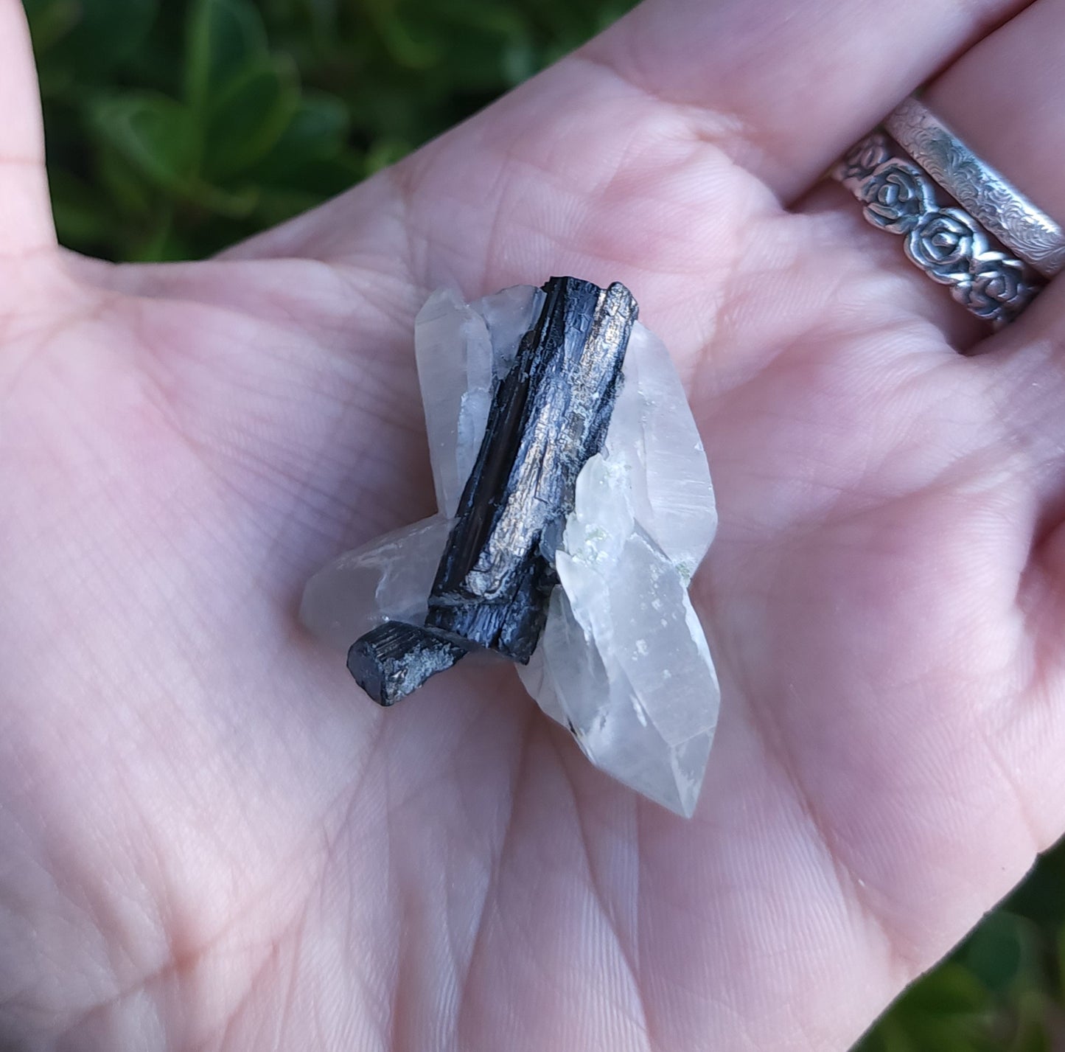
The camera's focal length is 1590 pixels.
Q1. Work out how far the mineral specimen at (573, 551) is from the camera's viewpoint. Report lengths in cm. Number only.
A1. 12.8

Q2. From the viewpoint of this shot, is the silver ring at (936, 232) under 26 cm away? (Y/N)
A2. Y

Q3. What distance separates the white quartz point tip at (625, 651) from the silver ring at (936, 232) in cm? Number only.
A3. 4.9

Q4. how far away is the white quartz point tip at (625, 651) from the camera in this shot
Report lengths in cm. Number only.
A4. 12.8

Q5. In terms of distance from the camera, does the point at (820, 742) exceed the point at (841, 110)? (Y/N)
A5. N

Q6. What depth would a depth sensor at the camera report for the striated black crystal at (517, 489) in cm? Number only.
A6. 13.0

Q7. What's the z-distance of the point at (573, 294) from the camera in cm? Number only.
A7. 13.3

